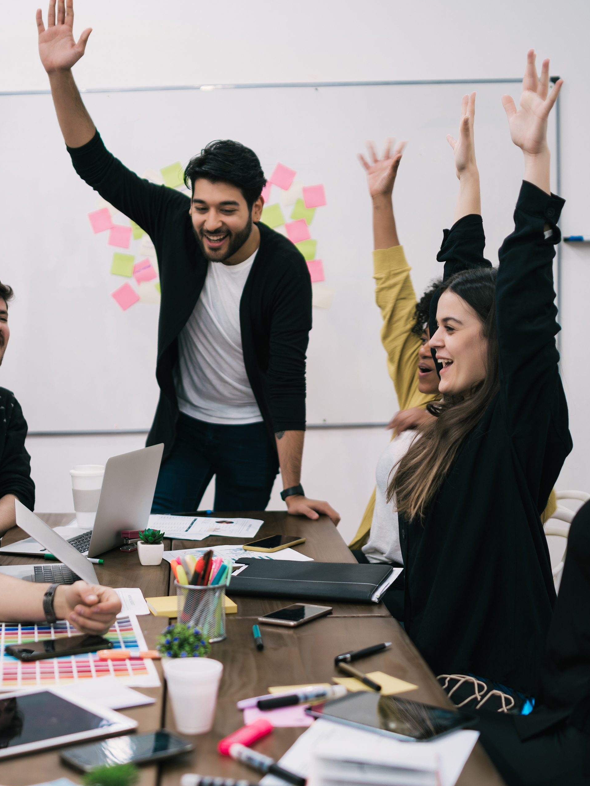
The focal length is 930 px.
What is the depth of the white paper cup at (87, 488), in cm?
242.0
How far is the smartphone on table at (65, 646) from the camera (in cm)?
151.0
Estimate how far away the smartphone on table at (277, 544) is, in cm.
227.5
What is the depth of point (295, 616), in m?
1.663
